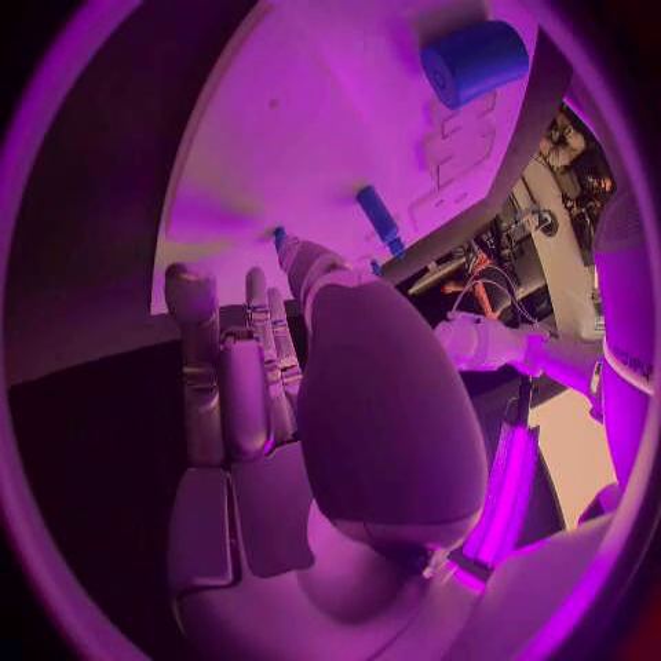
Q: Is the surface at [419, 150] set back farther from the camera than the surface at [355, 251]?
A: no
Q: If you measured straight from the surface at [212, 221] to the surface at [419, 150] with a ruler, what would you get? Tell me briefly.
A: My estimate is 17.4 cm.
Q: What distance is the surface at [190, 252] from the camera at? Tell me briefly.
A: Maybe 11.5 cm.
Q: Find the depth of the surface at [183, 245]. Tell me briefly.
A: The depth is 10.5 cm.
Q: What depth does the camera see the surface at [212, 221] at? Tell me briefly.
A: 10.4 cm from the camera.
Q: need distance the surface at [183, 245] to the surface at [424, 139]
Tell me briefly.
A: Somewhere around 20.3 cm.
